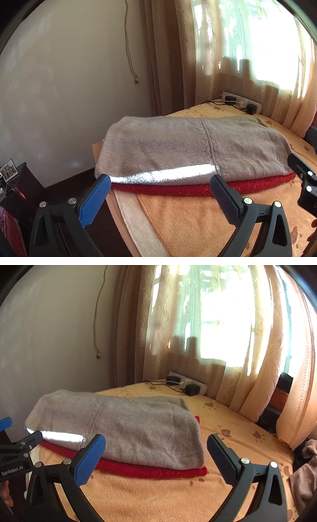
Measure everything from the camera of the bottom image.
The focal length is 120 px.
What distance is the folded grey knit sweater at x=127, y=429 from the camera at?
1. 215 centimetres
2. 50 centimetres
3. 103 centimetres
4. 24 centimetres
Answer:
4. 24 centimetres
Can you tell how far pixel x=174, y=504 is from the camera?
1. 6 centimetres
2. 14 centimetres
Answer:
2. 14 centimetres
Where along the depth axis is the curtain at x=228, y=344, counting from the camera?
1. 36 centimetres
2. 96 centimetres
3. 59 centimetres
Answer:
1. 36 centimetres
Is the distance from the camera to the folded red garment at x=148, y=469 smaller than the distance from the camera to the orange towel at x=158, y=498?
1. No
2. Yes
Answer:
1. No
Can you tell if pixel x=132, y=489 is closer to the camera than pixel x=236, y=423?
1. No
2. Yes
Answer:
2. Yes
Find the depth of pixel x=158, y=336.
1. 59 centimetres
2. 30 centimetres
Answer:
1. 59 centimetres
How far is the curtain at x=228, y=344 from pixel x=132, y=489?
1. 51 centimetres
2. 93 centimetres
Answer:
1. 51 centimetres
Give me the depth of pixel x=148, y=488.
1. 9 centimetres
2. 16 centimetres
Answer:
2. 16 centimetres
